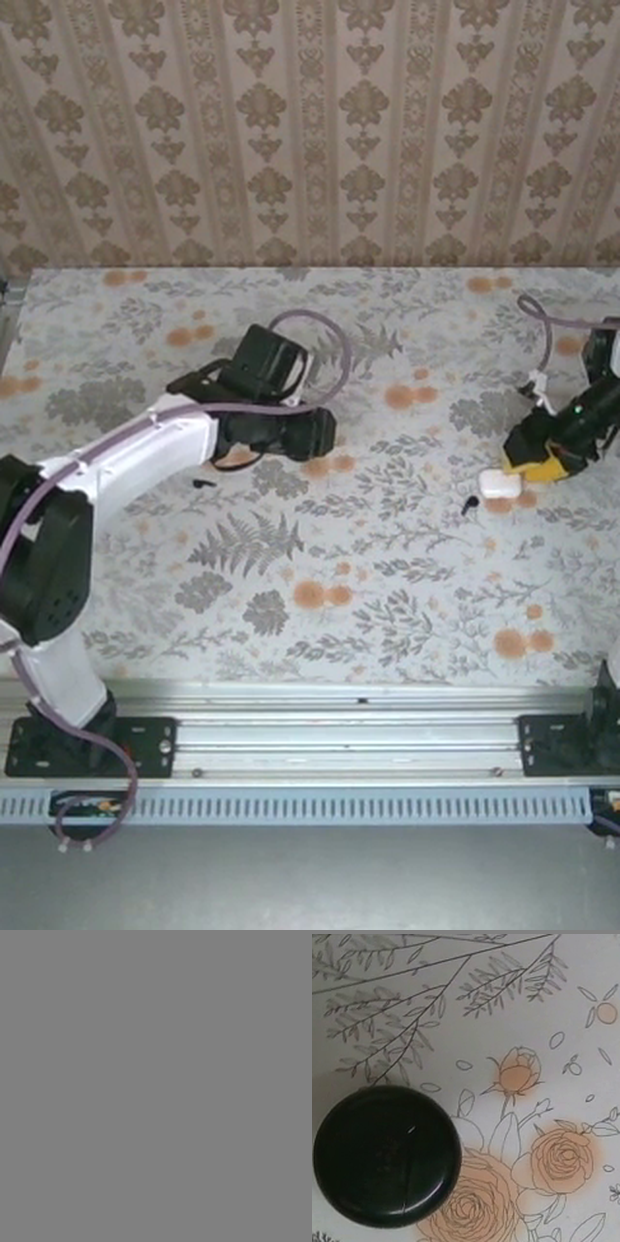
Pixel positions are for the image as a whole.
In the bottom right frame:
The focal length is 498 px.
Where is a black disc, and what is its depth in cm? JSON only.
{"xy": [387, 1156], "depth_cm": 16.4}
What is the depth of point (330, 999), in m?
0.18
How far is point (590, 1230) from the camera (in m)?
0.20
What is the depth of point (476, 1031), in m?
0.20
